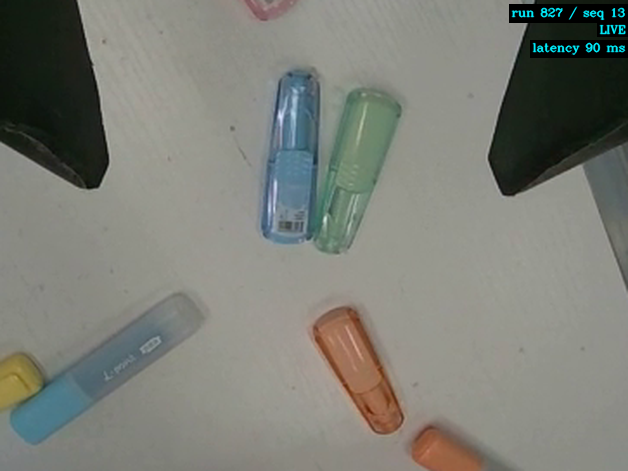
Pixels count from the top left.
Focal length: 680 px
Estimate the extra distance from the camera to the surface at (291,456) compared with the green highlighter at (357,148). 71 millimeters.
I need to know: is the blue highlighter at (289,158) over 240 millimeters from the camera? Yes.
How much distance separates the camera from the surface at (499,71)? 347 millimeters.
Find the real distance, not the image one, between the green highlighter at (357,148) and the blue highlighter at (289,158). 34 millimeters.
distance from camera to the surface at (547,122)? 126 millimeters.
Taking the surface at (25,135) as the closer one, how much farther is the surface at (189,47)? 213 millimeters.
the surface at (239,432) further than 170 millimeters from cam Yes.
